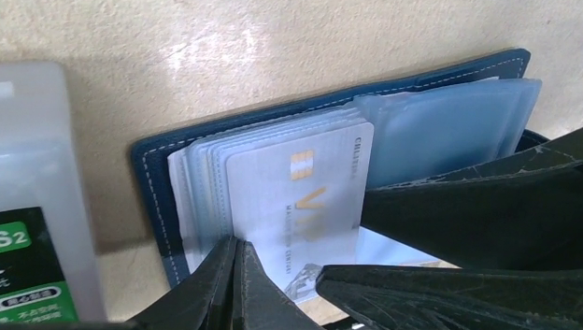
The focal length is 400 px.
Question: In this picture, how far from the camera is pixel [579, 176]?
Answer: Maybe 5.4 in.

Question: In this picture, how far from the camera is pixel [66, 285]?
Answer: Maybe 3.3 in.

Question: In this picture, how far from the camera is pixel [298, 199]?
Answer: Maybe 5.9 in.

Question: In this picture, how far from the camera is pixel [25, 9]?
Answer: Maybe 3.5 in.

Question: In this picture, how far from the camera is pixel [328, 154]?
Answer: Maybe 5.7 in.

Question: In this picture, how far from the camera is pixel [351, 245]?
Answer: Maybe 7.1 in.

